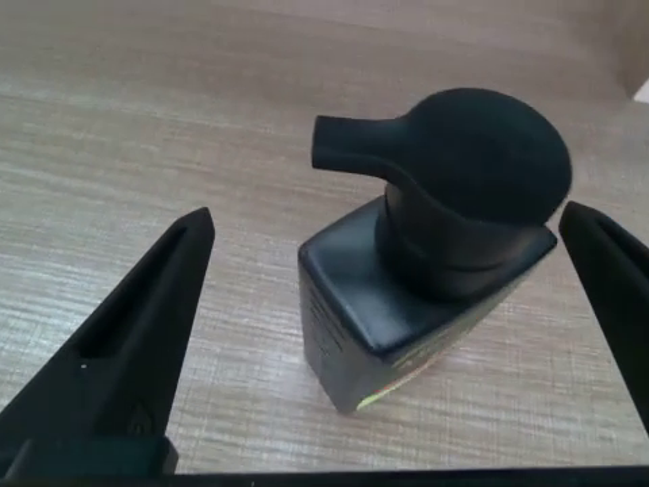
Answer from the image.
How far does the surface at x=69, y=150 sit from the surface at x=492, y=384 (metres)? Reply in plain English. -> As the crow flies, the surface at x=492, y=384 to the surface at x=69, y=150 is 0.239 metres.
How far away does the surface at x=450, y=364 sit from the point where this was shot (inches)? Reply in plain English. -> The camera is separated from the surface at x=450, y=364 by 7.5 inches.
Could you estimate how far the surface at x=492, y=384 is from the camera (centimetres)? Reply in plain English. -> The z-distance from the camera to the surface at x=492, y=384 is 18.7 centimetres.
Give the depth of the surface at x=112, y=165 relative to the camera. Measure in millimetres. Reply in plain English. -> The z-distance from the camera to the surface at x=112, y=165 is 234 millimetres.
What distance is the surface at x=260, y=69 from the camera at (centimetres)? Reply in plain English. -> From the lens, the surface at x=260, y=69 is about 26.8 centimetres away.
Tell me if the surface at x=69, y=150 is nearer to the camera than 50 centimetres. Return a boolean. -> True
